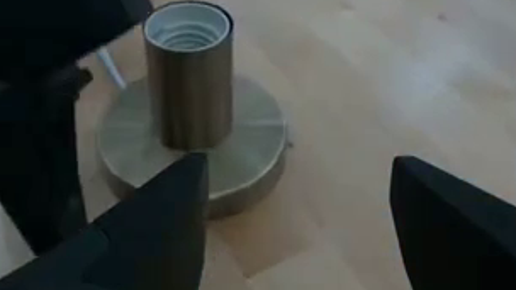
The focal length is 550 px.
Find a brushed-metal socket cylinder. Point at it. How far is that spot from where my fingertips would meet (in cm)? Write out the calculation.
Where the fingertips would meet: at (300, 169), depth ≈ 10.9 cm
Brushed-metal socket cylinder: at (187, 27), depth ≈ 25.2 cm
Forward = object depth - fingertip depth = 25.2 - 10.9 = 14.3 cm
Right of the fingertips ≈ -3.8 cm
Down from the fingertips ≈ -4.0 cm
Straight-line distance = √(forward² + right² + down²) = √(14.3² + (-3.8)² + (-4.0)²) = 15.3 cm
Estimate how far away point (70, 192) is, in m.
0.184
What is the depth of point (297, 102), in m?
0.327
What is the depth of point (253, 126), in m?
0.294
